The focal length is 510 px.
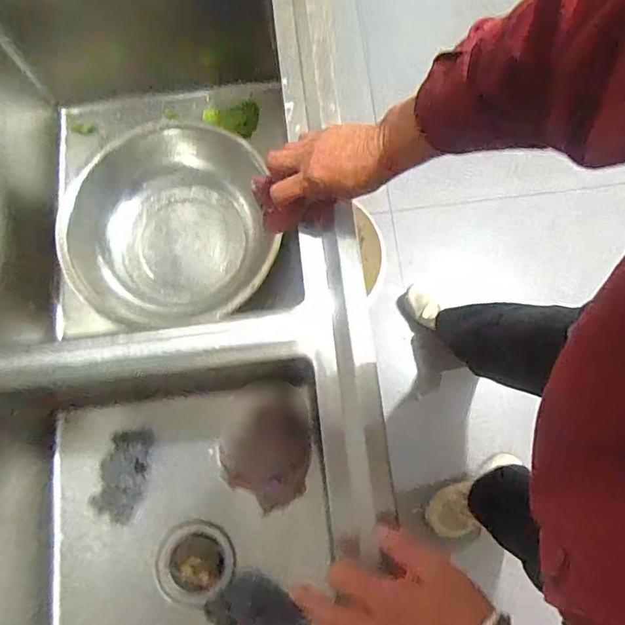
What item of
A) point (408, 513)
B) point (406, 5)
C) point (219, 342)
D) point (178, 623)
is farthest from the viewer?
point (406, 5)

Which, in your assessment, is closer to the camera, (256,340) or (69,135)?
(256,340)

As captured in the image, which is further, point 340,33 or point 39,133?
point 340,33

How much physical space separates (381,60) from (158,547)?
171.5 cm

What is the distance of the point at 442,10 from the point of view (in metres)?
1.795

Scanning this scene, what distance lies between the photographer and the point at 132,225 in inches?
32.69

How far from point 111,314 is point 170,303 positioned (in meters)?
0.102

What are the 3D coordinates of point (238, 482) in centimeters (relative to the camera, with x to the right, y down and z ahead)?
(-10.9, 24.8, 74.3)

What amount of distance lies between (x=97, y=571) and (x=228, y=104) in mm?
755

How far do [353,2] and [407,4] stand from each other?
0.607 feet

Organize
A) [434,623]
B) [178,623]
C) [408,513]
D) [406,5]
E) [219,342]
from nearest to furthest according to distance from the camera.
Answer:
1. [434,623]
2. [219,342]
3. [178,623]
4. [408,513]
5. [406,5]

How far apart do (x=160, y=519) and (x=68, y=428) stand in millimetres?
195

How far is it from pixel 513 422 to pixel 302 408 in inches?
26.38

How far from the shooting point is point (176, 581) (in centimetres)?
72.8

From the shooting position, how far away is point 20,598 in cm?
70.8

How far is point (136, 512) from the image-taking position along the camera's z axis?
731mm

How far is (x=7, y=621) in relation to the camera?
0.683 metres

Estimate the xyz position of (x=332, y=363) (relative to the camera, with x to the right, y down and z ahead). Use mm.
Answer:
(22, 56, 556)

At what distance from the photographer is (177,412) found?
769 millimetres

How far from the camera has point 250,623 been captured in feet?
2.202

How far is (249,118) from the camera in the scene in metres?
0.870

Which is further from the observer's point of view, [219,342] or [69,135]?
[69,135]

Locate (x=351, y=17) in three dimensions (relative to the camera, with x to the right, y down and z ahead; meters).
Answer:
(0.132, -0.997, 1.719)
